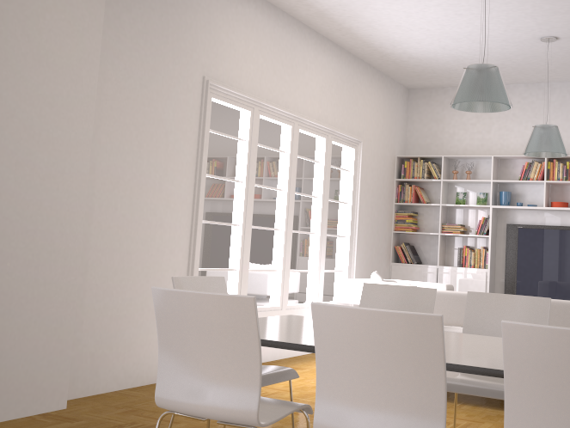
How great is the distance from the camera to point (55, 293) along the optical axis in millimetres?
4900

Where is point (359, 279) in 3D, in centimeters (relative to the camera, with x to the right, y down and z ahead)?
(78, 68, 799)

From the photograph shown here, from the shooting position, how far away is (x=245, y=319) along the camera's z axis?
2.81 meters

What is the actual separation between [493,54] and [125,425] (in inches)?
240

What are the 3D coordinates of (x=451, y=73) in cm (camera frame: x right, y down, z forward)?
(216, -182, 970)

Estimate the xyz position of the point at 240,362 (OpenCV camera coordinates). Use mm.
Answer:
(-164, 545, 2858)

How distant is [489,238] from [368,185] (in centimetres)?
171

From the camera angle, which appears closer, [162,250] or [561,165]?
[162,250]

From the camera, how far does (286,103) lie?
7.73 m

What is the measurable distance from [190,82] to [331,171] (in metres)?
2.87

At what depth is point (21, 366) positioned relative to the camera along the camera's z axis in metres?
4.69

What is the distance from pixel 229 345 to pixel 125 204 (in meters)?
3.04

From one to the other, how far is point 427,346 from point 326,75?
249 inches

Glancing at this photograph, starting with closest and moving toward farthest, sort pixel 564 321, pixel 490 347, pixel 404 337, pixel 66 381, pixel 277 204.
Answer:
pixel 404 337
pixel 490 347
pixel 66 381
pixel 564 321
pixel 277 204

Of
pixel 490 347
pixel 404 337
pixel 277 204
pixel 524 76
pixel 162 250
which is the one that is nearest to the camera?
pixel 404 337

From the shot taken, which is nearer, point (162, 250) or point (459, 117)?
point (162, 250)

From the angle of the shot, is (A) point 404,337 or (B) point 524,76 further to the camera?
(B) point 524,76

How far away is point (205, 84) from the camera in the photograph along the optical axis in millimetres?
6477

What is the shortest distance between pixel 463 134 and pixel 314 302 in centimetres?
817

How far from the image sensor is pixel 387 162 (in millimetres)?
10151

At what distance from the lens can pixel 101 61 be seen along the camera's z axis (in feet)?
17.7

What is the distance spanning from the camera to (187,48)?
6267mm

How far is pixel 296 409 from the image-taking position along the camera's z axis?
10.1ft
